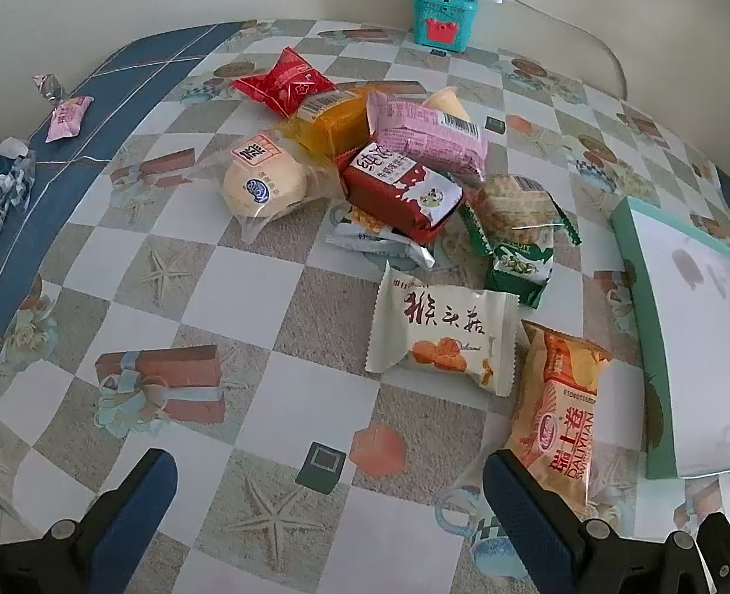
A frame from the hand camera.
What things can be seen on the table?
Wrapped snacks, a white tray with a coloured rim, a small basket
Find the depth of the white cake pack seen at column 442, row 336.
7.5 inches.
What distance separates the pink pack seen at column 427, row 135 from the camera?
9.3 inches.
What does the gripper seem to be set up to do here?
Pick up packaged snacks, perhaps to sort them
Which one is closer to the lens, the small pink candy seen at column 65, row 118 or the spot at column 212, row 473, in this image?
The spot at column 212, row 473.
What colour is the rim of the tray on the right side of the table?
Pale green
